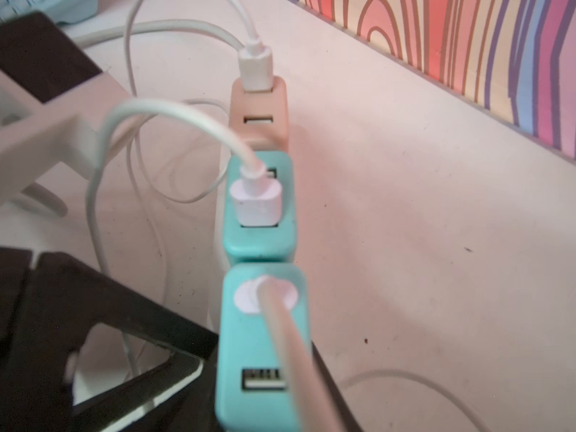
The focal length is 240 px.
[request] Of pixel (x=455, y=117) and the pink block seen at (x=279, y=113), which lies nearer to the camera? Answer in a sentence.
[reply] Of the pink block seen at (x=279, y=113) and pixel (x=455, y=117), the one nearer the lens is the pink block seen at (x=279, y=113).
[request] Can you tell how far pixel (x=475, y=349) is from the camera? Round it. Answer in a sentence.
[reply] The distance between the lens and pixel (x=475, y=349) is 14 centimetres.
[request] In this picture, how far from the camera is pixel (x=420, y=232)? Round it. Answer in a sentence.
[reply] From where the picture was taken, pixel (x=420, y=232) is about 17 centimetres away.
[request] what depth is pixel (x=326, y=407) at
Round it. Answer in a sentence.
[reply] Measured from the camera, pixel (x=326, y=407) is 6 centimetres away.
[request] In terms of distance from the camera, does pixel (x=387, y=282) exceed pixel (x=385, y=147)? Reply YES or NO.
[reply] NO.
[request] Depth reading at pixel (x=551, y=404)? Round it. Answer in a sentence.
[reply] The distance between the camera and pixel (x=551, y=404) comes out to 14 centimetres.
